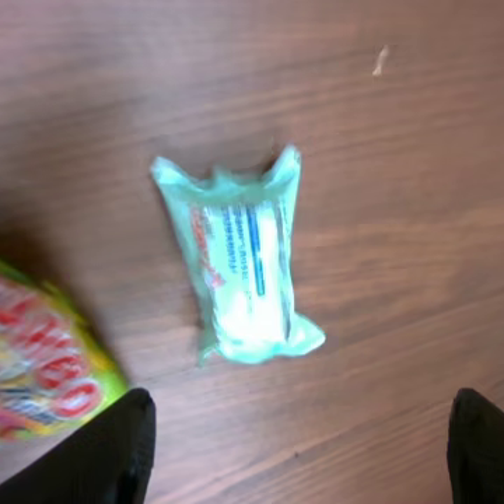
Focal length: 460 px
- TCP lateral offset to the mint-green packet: Left: 3.4 cm
